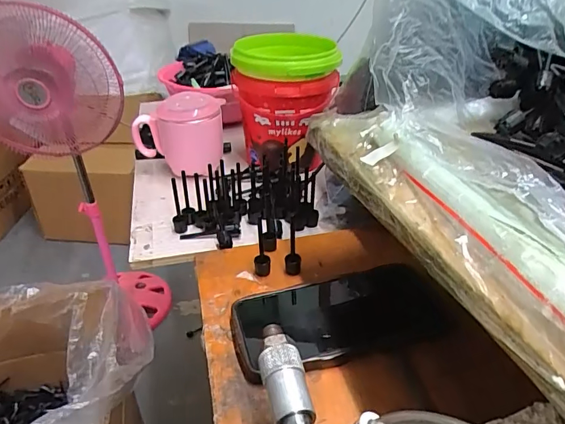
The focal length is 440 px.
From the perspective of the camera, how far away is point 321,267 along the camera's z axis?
1.361ft

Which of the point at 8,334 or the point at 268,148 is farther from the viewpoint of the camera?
the point at 8,334

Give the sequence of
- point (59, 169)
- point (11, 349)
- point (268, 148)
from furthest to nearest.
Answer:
point (59, 169) > point (11, 349) > point (268, 148)

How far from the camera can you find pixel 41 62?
34.44 inches

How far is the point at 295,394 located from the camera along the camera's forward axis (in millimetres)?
223

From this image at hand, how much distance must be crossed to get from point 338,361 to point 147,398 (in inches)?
37.49

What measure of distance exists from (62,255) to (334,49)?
57.63 inches

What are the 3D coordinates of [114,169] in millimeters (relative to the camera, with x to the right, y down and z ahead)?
(-568, -145, 1482)

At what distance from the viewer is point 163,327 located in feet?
4.187

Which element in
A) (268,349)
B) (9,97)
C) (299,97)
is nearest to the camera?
(268,349)

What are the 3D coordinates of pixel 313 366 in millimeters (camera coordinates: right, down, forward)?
(23, 112, 318)

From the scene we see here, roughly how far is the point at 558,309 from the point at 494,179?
0.082 metres

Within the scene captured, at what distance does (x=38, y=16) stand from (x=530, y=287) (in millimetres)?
948

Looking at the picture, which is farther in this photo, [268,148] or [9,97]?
[9,97]

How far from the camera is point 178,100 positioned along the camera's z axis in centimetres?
54.6

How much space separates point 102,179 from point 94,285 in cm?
80.4

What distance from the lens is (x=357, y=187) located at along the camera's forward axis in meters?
0.296

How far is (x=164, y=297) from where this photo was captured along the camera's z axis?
1384 mm

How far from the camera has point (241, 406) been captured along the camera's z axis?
0.297 meters

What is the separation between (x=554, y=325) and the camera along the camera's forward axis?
160mm

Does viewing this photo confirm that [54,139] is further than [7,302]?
Yes

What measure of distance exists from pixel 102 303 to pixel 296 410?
62.5cm

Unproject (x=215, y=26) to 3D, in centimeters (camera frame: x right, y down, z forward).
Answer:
(-24.6, -68.4, 161.1)
